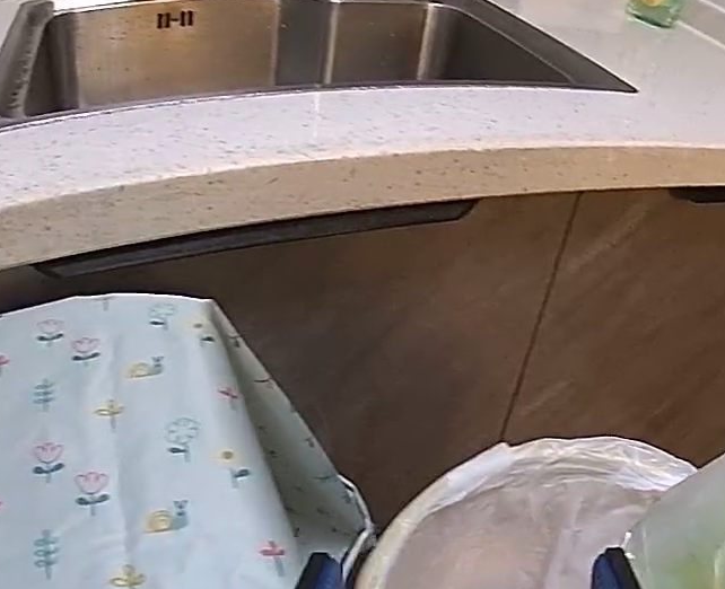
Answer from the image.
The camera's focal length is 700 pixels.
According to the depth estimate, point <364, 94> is 51 cm from the camera.
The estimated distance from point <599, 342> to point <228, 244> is 41 cm.
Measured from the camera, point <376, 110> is 49 cm away.
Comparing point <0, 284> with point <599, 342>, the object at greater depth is point <599, 342>.
